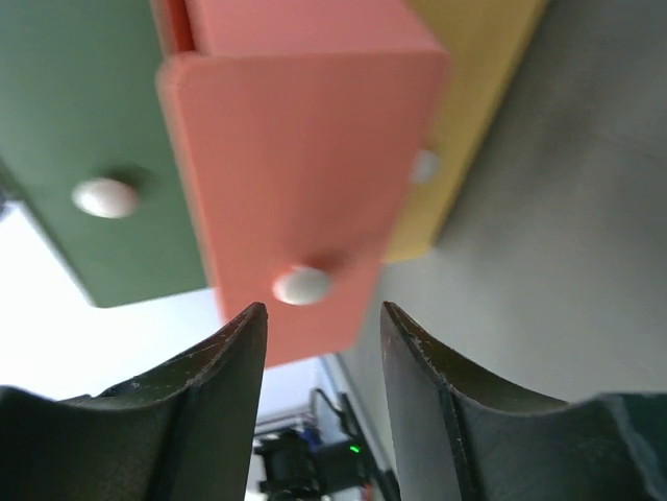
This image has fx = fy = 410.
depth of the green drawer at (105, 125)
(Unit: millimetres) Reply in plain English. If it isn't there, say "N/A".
From where the picture was taken, the green drawer at (105, 125) is about 152 millimeters away.
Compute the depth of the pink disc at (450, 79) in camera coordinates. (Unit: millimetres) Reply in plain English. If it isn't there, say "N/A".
N/A
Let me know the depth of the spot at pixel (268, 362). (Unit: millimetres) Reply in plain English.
The depth of the spot at pixel (268, 362) is 215 millimeters.
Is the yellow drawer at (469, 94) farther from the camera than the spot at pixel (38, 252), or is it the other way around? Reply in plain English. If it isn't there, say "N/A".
Between the yellow drawer at (469, 94) and the spot at pixel (38, 252), the object deeper in the scene is the spot at pixel (38, 252).
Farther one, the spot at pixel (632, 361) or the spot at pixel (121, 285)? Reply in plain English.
Of the spot at pixel (632, 361) and the spot at pixel (121, 285), the one farther from the camera is the spot at pixel (121, 285).
